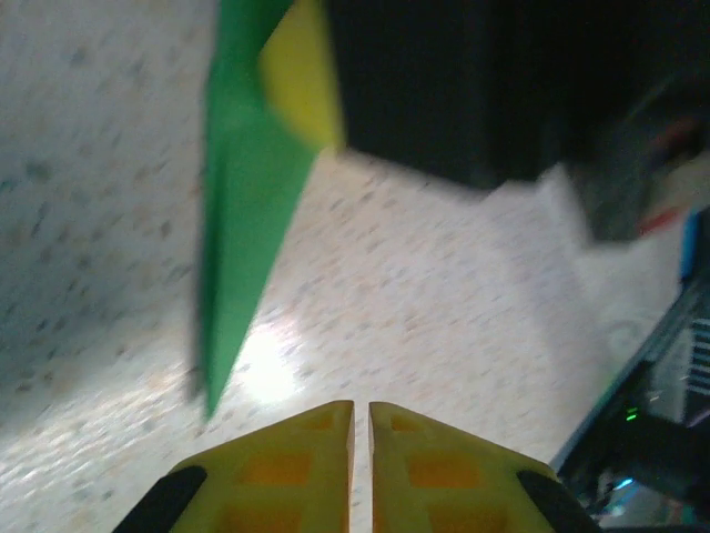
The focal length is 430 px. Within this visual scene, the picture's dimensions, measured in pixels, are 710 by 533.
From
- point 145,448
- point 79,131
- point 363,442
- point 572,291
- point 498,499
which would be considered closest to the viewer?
point 498,499

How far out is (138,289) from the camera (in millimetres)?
109

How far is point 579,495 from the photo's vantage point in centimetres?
35.9

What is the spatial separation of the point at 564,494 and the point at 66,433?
108 mm

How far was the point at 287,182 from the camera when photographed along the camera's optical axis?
5.23 inches

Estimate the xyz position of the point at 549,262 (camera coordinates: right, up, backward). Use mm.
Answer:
(121, 2, -268)

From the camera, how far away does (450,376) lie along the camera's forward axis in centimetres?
21.2

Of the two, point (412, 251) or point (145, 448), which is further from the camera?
point (412, 251)

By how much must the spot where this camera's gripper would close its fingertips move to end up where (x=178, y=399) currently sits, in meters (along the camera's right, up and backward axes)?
(-0.051, -0.003, -0.027)

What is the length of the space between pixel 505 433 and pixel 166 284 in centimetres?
22.7

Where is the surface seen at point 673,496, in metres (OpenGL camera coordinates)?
(0.259, -0.187, -0.347)

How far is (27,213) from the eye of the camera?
3.60 inches

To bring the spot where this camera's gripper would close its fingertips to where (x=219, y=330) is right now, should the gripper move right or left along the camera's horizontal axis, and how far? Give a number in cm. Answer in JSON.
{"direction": "left", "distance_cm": 4.0}

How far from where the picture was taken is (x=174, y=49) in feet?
0.347

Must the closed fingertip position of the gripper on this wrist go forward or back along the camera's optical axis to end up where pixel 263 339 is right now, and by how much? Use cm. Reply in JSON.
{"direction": "forward", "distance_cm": 4.3}

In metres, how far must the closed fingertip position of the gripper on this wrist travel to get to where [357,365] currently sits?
0.073

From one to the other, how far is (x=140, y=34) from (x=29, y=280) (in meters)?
0.061

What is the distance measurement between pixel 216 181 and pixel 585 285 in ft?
0.940

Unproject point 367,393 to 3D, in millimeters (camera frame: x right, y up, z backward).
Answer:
(5, -51, -172)

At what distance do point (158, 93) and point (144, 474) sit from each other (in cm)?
10.0

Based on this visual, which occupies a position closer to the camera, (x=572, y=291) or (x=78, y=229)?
(x=78, y=229)

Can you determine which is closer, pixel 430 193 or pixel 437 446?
pixel 437 446

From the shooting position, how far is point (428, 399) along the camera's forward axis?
0.201 meters

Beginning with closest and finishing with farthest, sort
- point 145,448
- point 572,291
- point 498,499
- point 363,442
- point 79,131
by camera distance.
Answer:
point 498,499, point 79,131, point 145,448, point 363,442, point 572,291

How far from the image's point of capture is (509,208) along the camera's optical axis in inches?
8.89

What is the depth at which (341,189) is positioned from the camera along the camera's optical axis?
14.8 centimetres

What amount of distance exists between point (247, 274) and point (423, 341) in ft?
0.310
